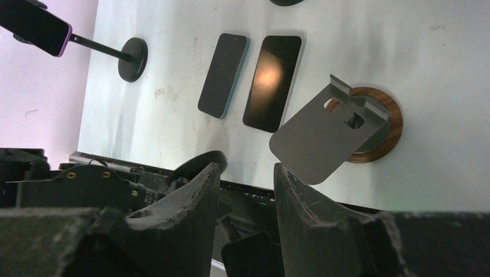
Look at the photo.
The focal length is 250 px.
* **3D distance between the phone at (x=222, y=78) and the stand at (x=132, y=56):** 12.3 inches
